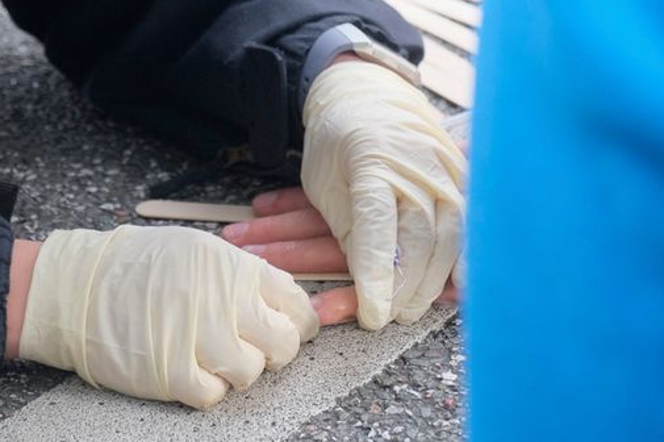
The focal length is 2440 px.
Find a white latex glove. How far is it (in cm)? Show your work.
Position in the image: (162, 312)
Endpoints: (30, 299), (316, 328)
Size in the image = √((316 - 30)² + (328 - 299)²) = 287 px
Physical size ≈ 15.8 cm
Depth = focal length · physical size / size in the image = 2440 · 15.8 / 287 = 134.3 cm
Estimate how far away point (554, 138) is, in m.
0.886
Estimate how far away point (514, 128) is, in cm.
89.8
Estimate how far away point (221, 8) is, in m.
1.543
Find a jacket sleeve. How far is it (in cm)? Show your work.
Position in the image: (195, 41)
Endpoints: (8, 9), (417, 57)
Size in the image = √((417 - 8)² + (57 - 9)²) = 412 px
Physical size ≈ 26.0 cm
Depth = focal length · physical size / size in the image = 2440 · 26.0 / 412 = 154.0 cm
